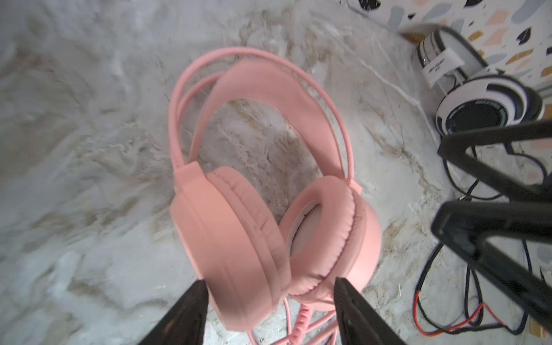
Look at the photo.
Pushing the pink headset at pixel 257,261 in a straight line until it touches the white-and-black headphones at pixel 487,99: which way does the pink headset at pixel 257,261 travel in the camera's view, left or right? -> Right.
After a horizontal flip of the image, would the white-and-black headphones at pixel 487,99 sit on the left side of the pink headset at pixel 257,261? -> Yes.
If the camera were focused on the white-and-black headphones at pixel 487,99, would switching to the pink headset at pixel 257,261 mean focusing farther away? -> No.
